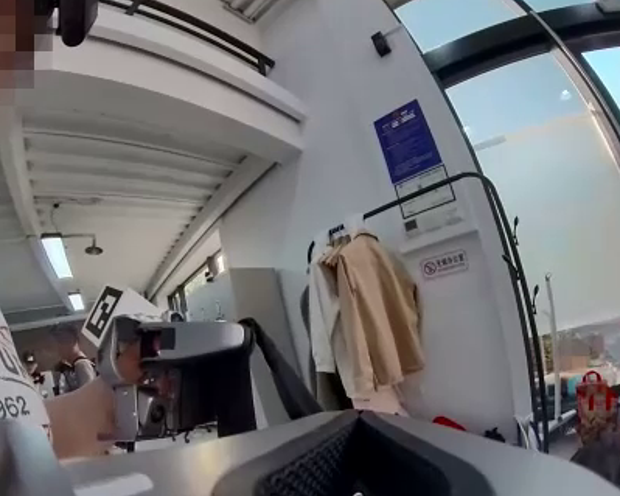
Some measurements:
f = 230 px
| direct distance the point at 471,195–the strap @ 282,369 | 47.2 in |
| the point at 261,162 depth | 83.4 in |
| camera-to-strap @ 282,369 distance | 8.6 in |
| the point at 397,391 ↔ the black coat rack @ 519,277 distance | 36.9 in |
